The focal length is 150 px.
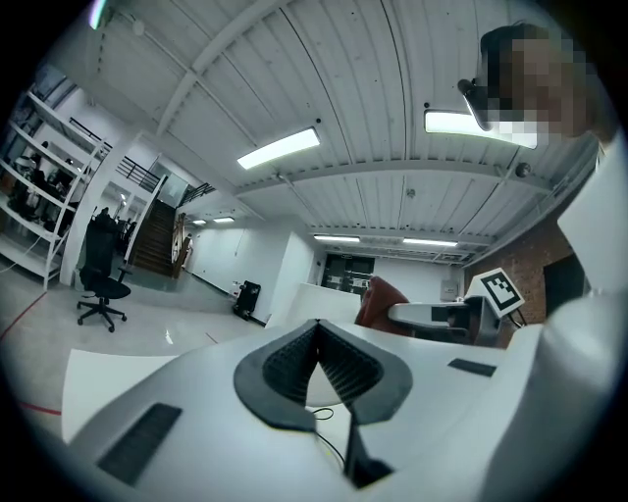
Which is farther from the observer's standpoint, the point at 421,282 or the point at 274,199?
the point at 421,282

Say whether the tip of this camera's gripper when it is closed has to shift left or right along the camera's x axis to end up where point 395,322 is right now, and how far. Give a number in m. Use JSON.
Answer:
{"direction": "right", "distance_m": 0.096}

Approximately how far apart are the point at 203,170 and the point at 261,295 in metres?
3.078

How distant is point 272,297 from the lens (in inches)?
126.67

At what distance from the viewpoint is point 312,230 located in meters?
4.294

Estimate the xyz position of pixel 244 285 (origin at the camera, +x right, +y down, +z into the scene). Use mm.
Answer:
(-1790, 958, 3519)

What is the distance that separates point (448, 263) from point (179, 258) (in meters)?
8.371

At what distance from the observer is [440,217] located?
2.416m

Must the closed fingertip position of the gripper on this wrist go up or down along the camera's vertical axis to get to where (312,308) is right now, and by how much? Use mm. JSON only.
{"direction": "down", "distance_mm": 37}

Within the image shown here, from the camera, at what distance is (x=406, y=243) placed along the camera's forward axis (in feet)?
12.690

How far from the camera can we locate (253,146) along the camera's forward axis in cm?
194.2

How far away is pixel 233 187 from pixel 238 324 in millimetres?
3060

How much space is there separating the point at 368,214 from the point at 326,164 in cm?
154.5

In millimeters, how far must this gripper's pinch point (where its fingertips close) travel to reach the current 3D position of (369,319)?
105

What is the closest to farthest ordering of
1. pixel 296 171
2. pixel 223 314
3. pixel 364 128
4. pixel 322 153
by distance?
pixel 364 128, pixel 322 153, pixel 296 171, pixel 223 314

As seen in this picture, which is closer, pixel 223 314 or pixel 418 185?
pixel 418 185

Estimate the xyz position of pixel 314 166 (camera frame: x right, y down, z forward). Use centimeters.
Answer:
(-0.2, -130.5, 214.9)

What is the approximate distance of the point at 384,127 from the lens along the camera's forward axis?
4.299 feet

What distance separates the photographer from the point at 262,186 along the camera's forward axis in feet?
8.768

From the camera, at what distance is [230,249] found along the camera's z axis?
173.35 inches

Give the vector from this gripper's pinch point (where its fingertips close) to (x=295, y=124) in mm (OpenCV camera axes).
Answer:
(-241, -1608, 1395)

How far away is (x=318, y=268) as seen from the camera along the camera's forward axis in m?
5.128

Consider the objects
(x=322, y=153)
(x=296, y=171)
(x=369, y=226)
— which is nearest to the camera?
(x=322, y=153)

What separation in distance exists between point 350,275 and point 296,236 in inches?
98.07

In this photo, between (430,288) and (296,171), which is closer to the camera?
(296,171)

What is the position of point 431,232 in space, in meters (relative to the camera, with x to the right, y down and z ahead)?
(2.765, -0.375, 2.956)

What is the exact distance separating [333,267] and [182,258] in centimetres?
510.5
